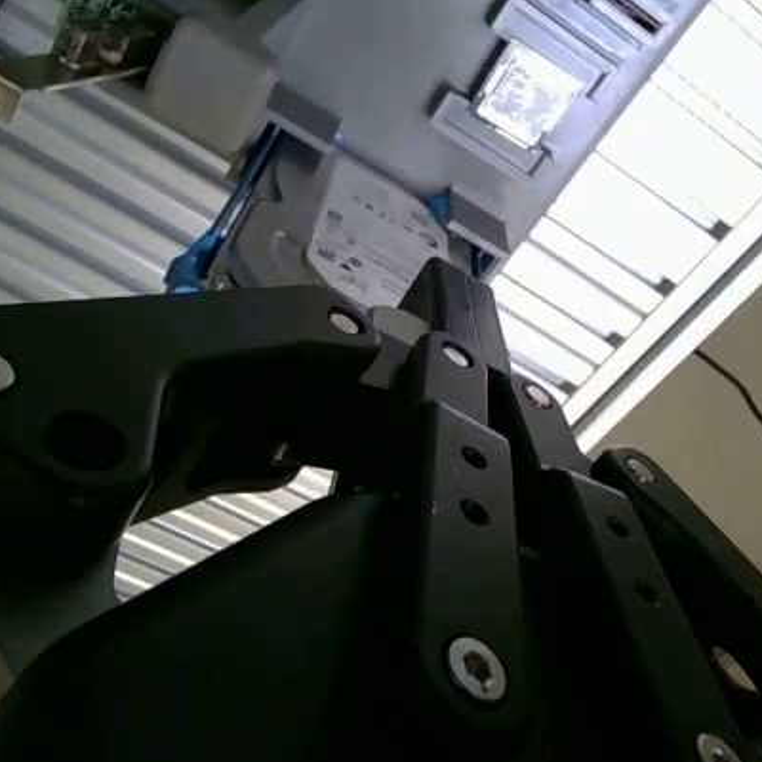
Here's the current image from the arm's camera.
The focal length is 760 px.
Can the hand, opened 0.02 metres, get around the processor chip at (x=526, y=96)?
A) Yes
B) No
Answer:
B
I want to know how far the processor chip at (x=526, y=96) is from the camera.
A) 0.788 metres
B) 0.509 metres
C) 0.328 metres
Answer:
C
